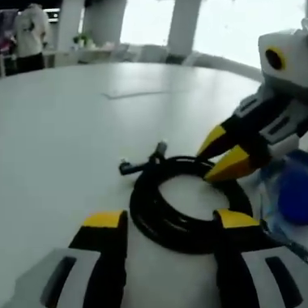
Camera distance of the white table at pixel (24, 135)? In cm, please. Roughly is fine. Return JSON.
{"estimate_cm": 19}
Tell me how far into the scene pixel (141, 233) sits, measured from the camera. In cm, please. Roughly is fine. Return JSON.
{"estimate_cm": 12}
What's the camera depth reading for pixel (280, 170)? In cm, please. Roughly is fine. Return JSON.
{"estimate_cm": 19}
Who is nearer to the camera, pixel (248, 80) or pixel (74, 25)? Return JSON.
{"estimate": "pixel (248, 80)"}
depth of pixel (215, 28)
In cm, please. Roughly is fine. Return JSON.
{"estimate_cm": 211}
